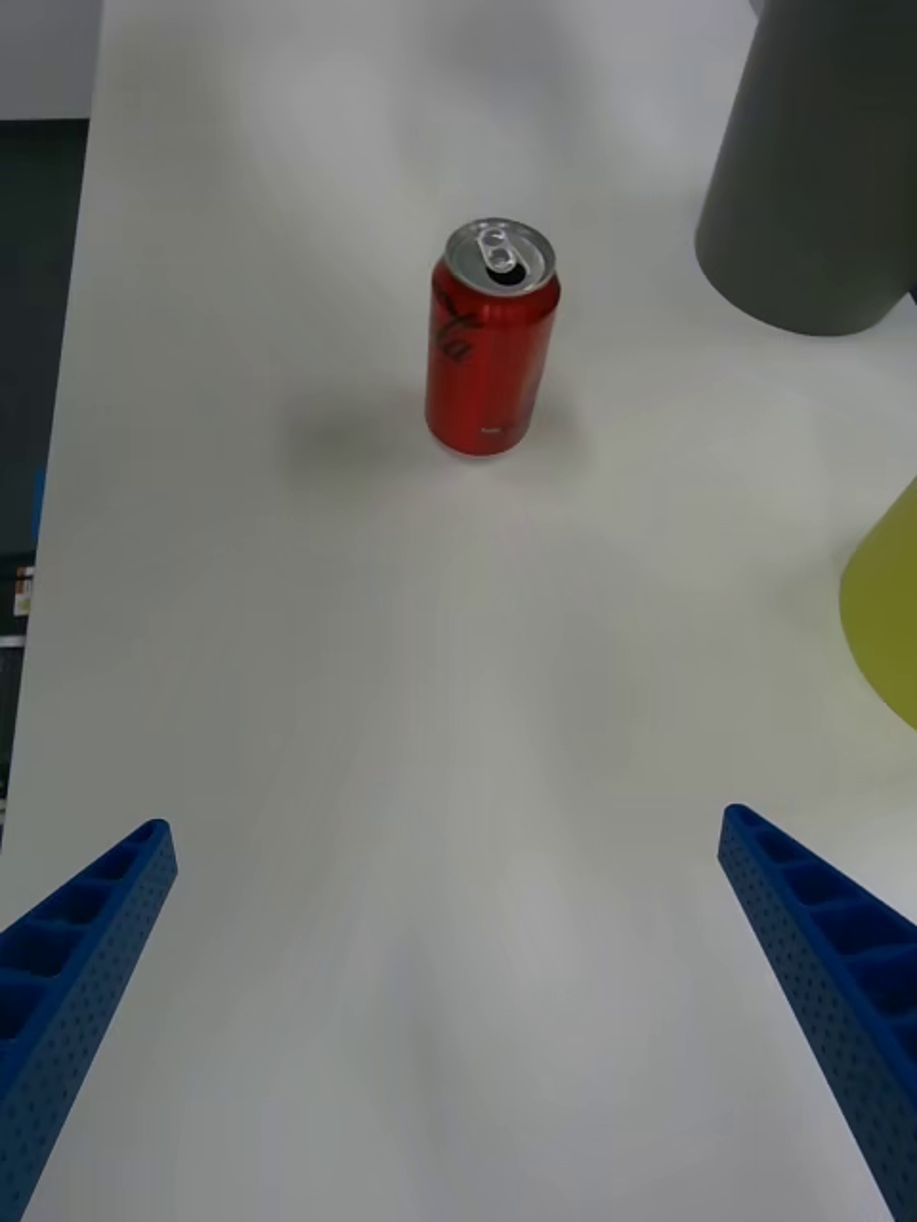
wondering how long the can is
12.7 centimetres
Is the can's width under 3.8 centimetres? True or false?
False
From the camera, how far is the can?
35.4 centimetres
